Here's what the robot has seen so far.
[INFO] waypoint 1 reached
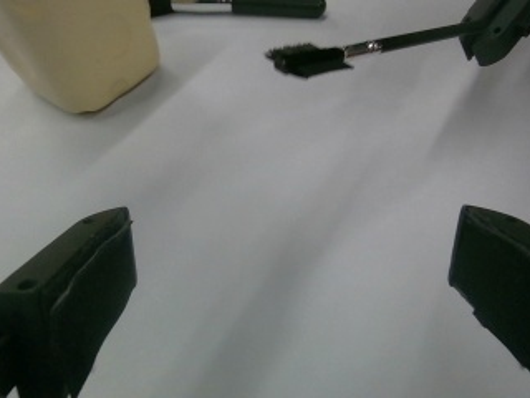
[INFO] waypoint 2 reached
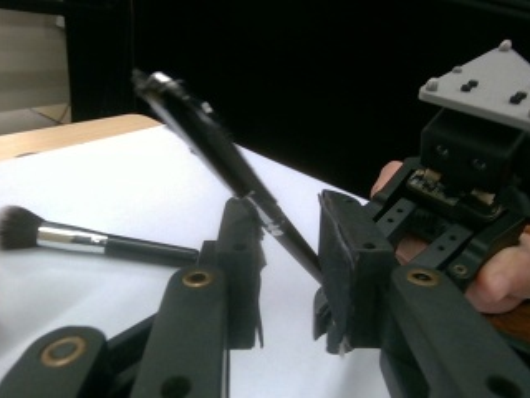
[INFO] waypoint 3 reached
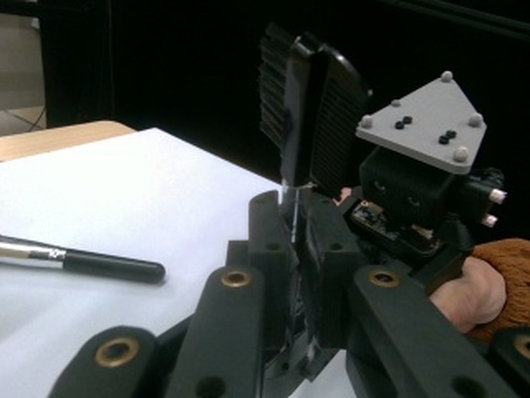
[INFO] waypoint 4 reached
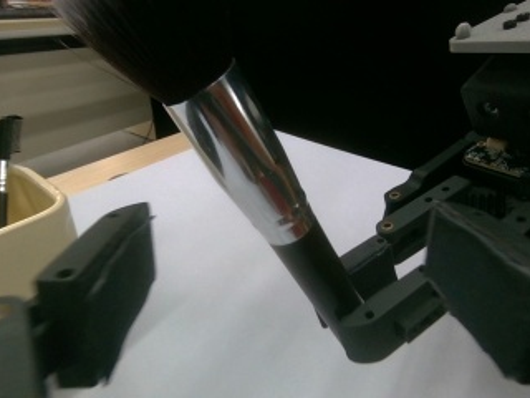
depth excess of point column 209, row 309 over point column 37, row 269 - 0.087 meters
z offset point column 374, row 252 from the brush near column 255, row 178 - 0.057 meters
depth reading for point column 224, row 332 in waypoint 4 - 0.254 meters
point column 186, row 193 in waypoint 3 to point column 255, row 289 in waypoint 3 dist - 0.391 meters
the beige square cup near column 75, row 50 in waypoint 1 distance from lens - 0.196 meters
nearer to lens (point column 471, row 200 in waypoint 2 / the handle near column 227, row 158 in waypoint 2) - the handle near column 227, row 158 in waypoint 2
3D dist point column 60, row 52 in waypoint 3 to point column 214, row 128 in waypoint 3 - 0.565 meters
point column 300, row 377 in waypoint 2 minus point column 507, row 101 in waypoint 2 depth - 0.085 meters
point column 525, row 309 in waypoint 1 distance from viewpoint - 0.072 meters
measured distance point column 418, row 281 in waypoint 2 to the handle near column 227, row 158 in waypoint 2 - 0.045 meters
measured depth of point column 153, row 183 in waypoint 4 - 0.431 meters
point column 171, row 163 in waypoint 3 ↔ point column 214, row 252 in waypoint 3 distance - 0.198 meters
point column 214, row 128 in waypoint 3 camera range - 1.177 meters
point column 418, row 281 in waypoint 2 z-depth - 0.071 meters
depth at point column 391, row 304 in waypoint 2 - 0.071 meters
